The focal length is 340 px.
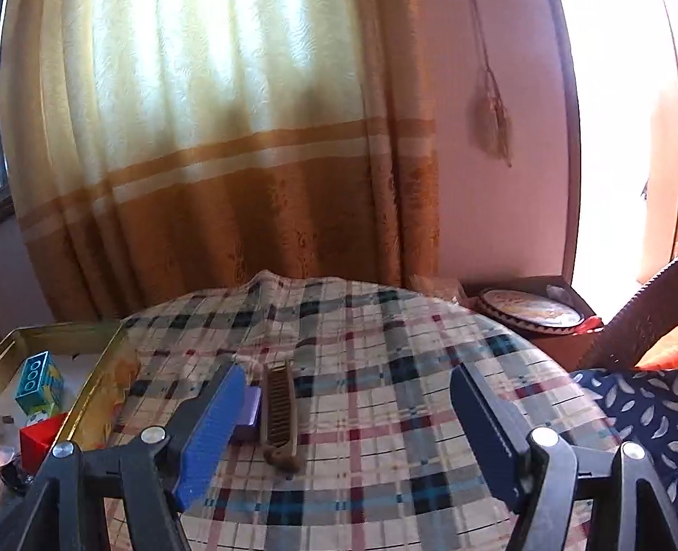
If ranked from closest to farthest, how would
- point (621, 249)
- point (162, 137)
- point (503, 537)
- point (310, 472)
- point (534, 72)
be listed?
point (503, 537) → point (310, 472) → point (162, 137) → point (534, 72) → point (621, 249)

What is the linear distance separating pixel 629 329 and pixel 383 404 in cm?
31.0

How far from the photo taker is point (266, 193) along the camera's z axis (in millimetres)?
598

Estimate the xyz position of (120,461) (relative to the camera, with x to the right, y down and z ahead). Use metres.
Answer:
(-0.052, 0.044, 0.059)

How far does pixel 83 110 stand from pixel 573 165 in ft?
4.007

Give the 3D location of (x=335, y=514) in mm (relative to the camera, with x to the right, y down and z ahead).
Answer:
(-2, 132, 155)

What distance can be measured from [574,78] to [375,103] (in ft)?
2.183

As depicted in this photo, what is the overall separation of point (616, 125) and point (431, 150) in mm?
886

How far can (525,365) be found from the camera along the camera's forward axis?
0.723 ft

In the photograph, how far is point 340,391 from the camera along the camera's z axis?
0.248 m

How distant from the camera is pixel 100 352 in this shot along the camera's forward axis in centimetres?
30.3

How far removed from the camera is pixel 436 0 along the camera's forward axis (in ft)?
1.878

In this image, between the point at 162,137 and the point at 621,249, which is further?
the point at 621,249

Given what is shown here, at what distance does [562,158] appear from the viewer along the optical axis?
2.469ft

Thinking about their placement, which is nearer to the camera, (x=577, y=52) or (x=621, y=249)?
(x=577, y=52)

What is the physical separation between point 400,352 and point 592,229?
1054 millimetres

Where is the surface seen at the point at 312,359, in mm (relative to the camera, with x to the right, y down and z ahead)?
(-23, 72, 286)

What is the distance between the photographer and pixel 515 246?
83.8 cm

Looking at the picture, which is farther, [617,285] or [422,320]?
[617,285]

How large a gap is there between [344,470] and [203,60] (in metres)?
0.676

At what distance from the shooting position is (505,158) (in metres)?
0.720

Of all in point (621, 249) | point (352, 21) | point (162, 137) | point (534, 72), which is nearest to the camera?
point (352, 21)

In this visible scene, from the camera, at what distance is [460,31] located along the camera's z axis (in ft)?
1.984
